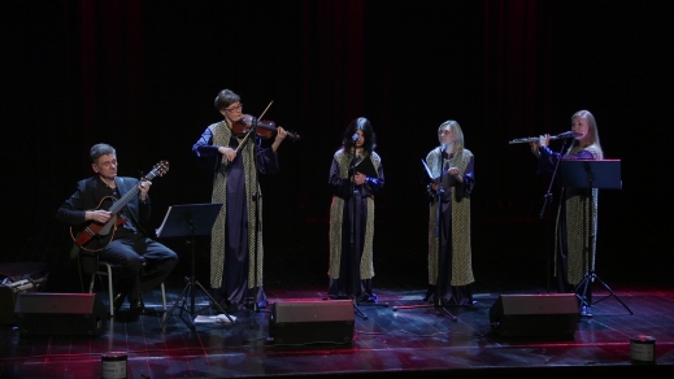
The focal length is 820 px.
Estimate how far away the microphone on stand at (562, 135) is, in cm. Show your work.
Edges: (550, 137), (574, 134)
True size ≈ 19.6 cm
Apparent size = √((574 − 550)² + (137 − 134)²) = 24 px
Distance = focal length × true size / apparent size = 820 × 19.6 / 24 = 669.7 cm
